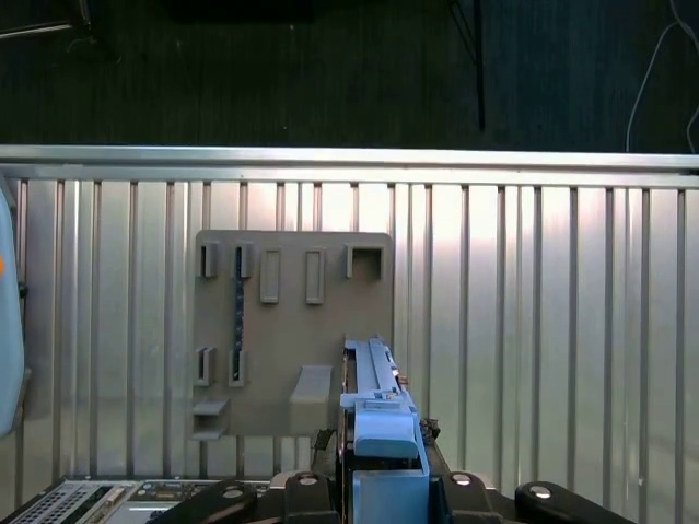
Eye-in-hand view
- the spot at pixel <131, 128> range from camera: 127.7 cm
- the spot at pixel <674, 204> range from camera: 46.9 cm
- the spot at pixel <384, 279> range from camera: 45.7 cm
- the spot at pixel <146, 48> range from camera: 128.2 cm
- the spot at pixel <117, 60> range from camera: 128.1 cm
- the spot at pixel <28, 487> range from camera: 45.5 cm
